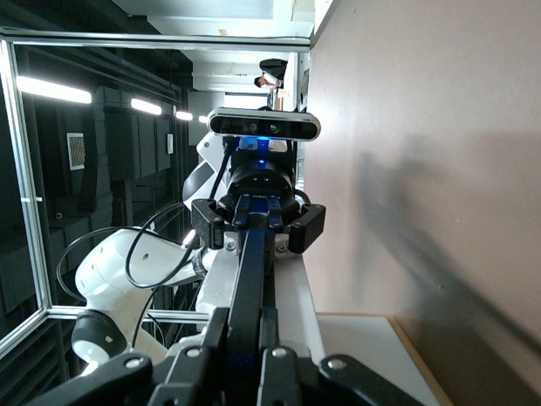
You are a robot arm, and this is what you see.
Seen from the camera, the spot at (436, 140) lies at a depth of 12.0in.
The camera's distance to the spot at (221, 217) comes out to 10.4in.
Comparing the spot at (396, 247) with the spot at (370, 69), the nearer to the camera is the spot at (396, 247).
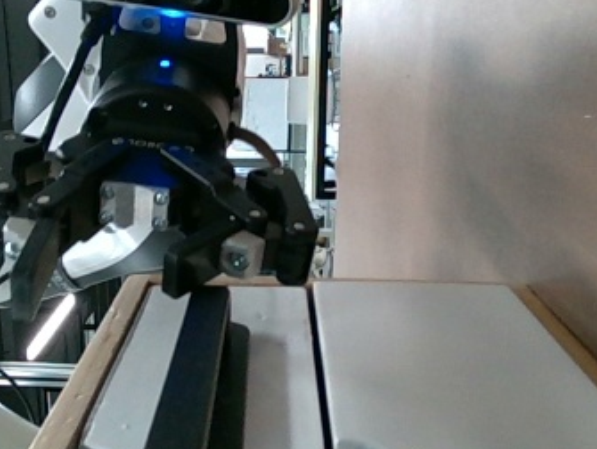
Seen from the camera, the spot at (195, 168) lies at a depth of 12.0in.
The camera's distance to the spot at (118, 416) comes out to 9.0in.
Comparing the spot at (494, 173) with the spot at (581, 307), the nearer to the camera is the spot at (581, 307).
